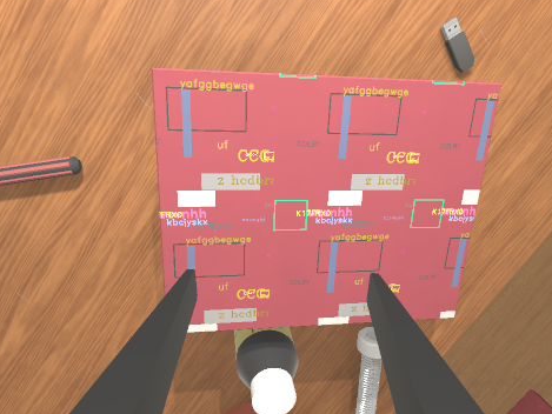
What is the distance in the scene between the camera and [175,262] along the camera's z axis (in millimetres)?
236

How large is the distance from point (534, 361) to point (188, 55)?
6.723 feet

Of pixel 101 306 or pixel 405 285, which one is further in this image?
pixel 101 306

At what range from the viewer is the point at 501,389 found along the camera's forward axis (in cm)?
175.4

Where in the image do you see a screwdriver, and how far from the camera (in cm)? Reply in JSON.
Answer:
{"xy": [28, 172], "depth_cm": 28.7}

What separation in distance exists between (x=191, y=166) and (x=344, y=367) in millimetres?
286

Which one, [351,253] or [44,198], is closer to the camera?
[351,253]

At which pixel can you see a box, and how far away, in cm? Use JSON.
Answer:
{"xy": [317, 192], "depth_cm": 23.6}

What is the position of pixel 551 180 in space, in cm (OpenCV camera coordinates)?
(26.0, -2.5, 36.9)

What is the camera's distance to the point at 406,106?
228 mm

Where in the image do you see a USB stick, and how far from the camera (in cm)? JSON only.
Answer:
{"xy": [458, 46], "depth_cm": 31.1}

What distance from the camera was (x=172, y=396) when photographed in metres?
0.381

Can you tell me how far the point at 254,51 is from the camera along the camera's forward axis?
297mm

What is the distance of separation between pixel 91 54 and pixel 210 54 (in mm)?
84

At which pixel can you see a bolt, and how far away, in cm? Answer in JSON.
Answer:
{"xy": [367, 376], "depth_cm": 37.9}

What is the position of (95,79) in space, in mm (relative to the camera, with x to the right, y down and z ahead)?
(-132, -93, 287)

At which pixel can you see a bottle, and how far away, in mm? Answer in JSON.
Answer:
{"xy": [267, 368], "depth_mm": 269}

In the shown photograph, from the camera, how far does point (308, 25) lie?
0.973 ft

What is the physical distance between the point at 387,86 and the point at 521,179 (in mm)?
222

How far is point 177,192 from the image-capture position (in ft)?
0.733

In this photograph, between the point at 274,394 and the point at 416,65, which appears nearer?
the point at 274,394

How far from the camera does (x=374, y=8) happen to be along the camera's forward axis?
30.0 centimetres
